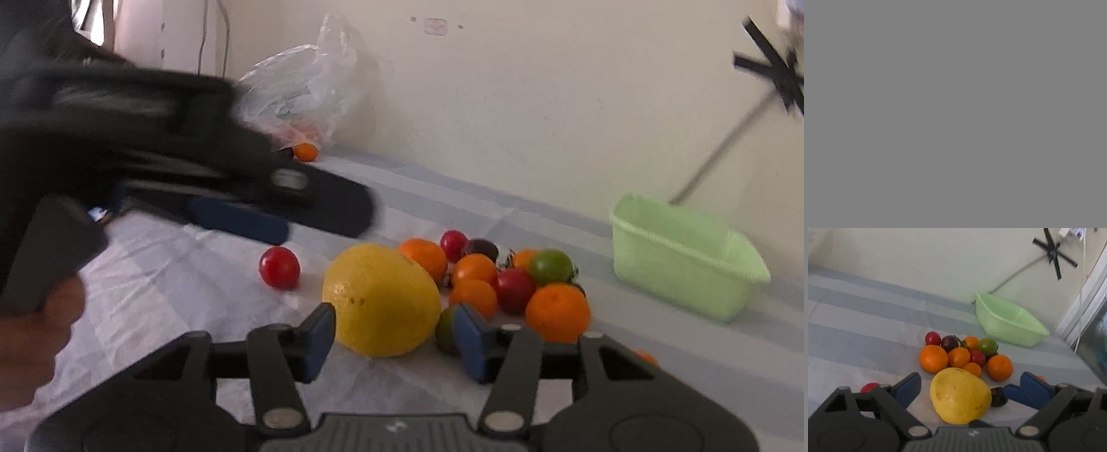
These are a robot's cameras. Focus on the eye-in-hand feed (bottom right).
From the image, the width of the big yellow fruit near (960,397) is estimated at 6.2 centimeters.
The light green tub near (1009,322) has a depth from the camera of 37.3 centimeters.
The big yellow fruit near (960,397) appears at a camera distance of 16.2 centimeters.
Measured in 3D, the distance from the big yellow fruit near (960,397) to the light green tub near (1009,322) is 23.9 centimeters.
